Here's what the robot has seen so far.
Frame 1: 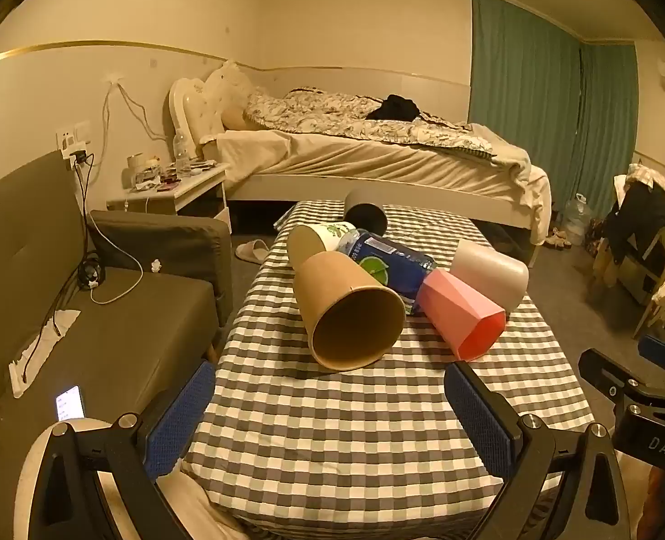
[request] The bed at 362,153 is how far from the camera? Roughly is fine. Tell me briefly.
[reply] Around 1254 millimeters.
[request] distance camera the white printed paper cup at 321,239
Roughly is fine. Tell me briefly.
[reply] Approximately 319 millimeters.
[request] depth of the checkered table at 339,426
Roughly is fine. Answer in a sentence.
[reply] Its depth is about 195 millimeters.
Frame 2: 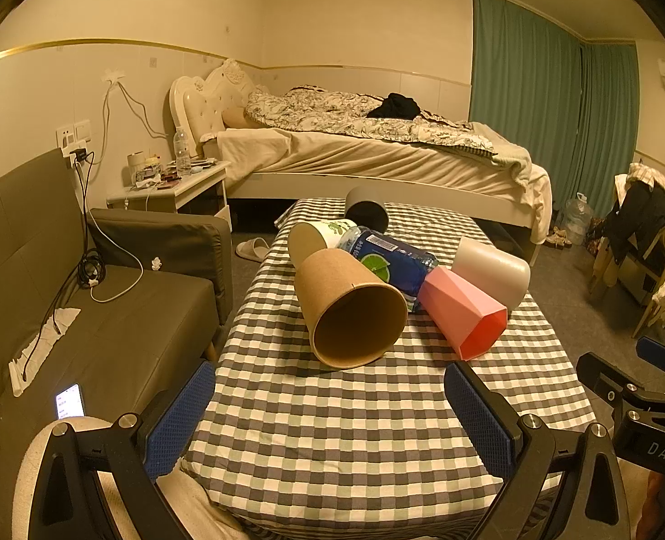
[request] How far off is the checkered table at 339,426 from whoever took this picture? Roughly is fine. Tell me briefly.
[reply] Roughly 193 millimeters.
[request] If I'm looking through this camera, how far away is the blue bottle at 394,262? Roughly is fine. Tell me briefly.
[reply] Estimated at 290 millimeters.
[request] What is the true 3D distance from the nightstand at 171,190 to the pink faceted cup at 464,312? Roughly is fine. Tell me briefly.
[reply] roughly 979 millimeters
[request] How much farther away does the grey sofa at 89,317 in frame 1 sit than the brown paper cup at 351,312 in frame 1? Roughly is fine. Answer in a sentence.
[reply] My estimate is 231 millimeters.
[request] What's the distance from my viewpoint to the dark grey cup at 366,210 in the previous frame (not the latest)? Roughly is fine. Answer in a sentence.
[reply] I'd estimate 425 millimeters.
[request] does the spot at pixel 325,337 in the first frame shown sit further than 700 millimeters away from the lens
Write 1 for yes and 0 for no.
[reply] 0
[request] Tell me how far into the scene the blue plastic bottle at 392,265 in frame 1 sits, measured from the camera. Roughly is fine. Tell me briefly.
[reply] 293 millimeters, roughly.
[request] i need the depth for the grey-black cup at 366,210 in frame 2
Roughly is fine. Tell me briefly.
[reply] Close to 424 millimeters.
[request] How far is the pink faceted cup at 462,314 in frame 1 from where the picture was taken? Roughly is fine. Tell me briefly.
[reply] 237 millimeters or so.
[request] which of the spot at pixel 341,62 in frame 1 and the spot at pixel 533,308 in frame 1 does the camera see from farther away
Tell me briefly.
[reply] The spot at pixel 341,62 in frame 1, I'd say.
